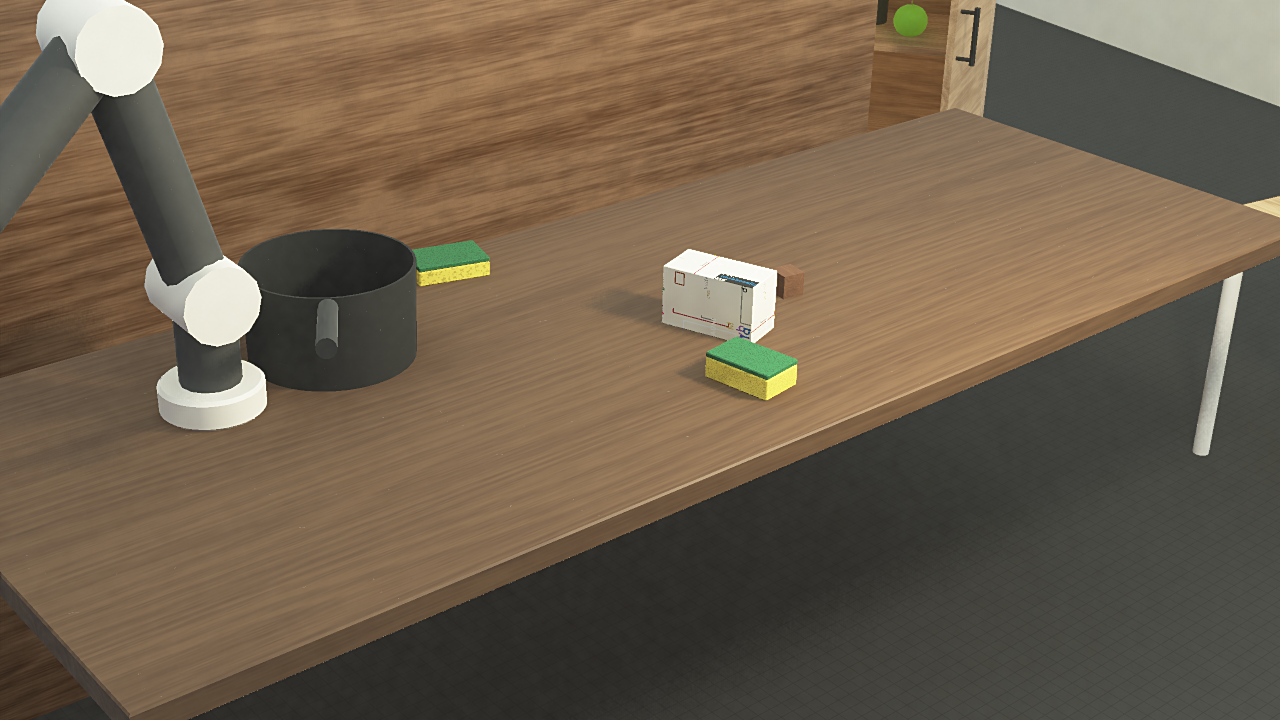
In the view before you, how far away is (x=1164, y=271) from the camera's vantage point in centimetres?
233.5

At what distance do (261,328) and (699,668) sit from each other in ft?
3.00

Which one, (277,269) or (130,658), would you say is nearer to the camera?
(130,658)

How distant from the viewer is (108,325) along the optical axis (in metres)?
2.28

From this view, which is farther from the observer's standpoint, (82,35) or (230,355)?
(230,355)

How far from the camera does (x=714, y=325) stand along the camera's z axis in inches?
83.42

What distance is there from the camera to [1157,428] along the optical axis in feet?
10.65

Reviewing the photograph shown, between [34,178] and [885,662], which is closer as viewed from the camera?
[34,178]

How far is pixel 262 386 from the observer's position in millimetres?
1918

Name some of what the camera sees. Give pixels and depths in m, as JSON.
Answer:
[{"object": "box", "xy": [718, 296], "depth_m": 2.100}, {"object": "sponge", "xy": [751, 368], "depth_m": 1.980}]

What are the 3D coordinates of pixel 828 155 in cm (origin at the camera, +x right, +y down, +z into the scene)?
(28.7, -31.2, 270.8)

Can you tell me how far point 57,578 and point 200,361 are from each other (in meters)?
0.32

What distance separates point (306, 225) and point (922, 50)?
1.63 meters

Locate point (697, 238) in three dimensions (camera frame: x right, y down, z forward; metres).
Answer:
(0.078, -0.164, 2.400)

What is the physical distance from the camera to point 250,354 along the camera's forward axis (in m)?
2.01

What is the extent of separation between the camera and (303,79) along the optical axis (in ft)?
7.67

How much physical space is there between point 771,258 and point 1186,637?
0.90 meters

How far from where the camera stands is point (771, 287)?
2116mm
